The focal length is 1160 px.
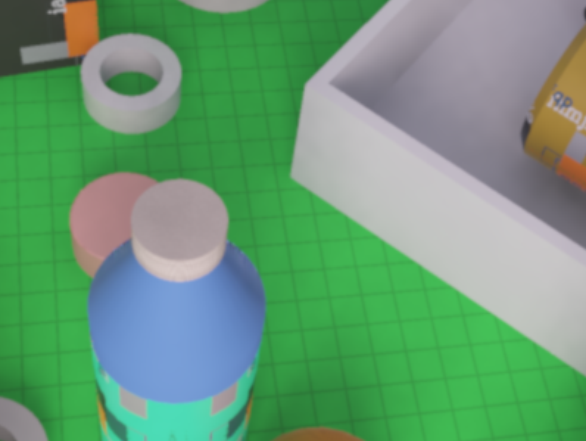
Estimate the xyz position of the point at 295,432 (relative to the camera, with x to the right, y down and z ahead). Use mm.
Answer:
(1, 85, 466)

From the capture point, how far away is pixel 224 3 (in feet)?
2.111

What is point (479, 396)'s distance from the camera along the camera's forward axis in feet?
1.764

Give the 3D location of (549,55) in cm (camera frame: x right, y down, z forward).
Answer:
(14.6, -9.4, 65.2)

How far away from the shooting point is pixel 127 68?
0.618 meters

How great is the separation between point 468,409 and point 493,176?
13.3 centimetres

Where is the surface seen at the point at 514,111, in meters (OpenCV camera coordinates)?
(0.121, -0.060, 0.628)

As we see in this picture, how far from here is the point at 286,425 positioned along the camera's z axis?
52.1 cm

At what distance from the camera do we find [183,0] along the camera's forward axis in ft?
2.131

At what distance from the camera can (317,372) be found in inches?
21.13

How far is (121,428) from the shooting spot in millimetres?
444

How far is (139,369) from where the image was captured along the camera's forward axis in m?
0.392

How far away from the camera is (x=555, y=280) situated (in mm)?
513
